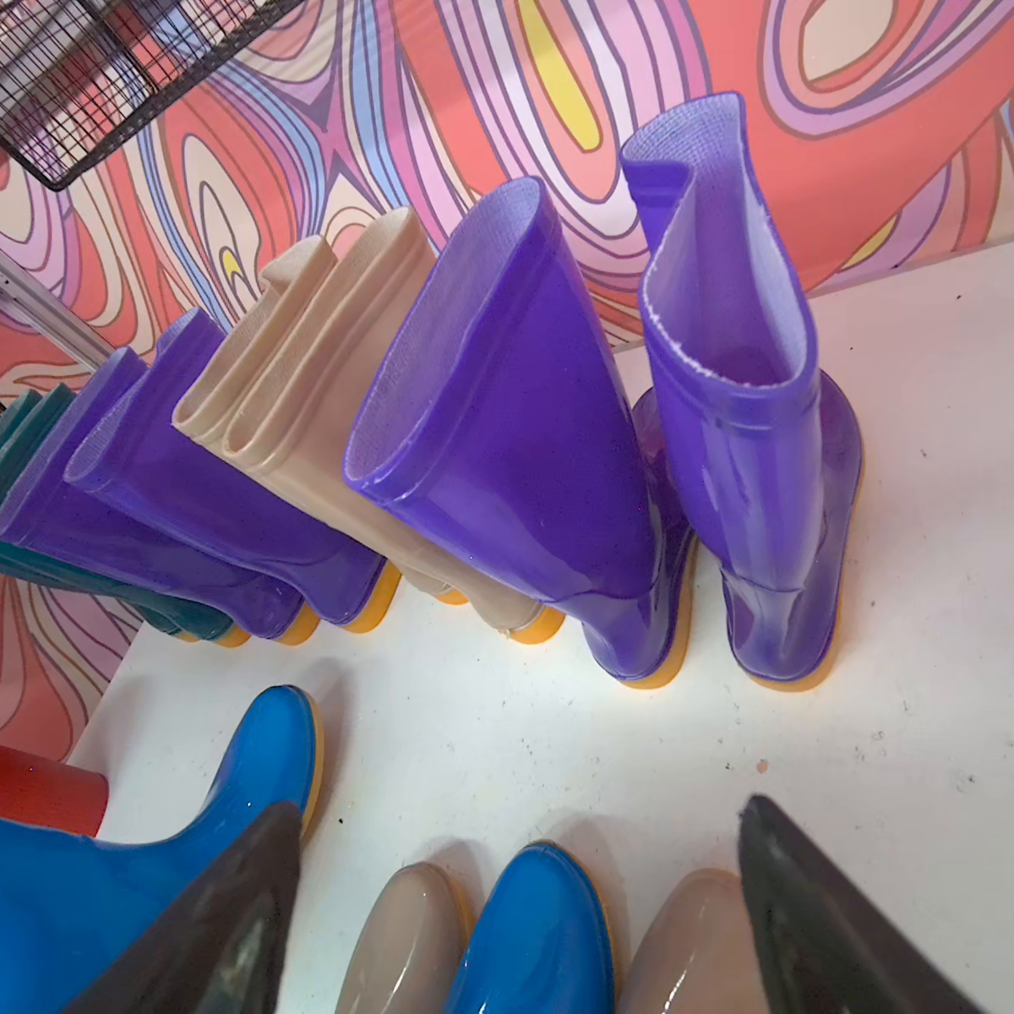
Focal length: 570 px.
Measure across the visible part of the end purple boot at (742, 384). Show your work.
Actual size ≈ 26.4 cm
Endpoints: (651, 122), (831, 640)
Size in the image = √((831 - 651)² + (640 - 122)²) = 548 px
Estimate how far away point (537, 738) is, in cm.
41.5
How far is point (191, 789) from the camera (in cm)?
55.8
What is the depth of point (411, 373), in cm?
22.2
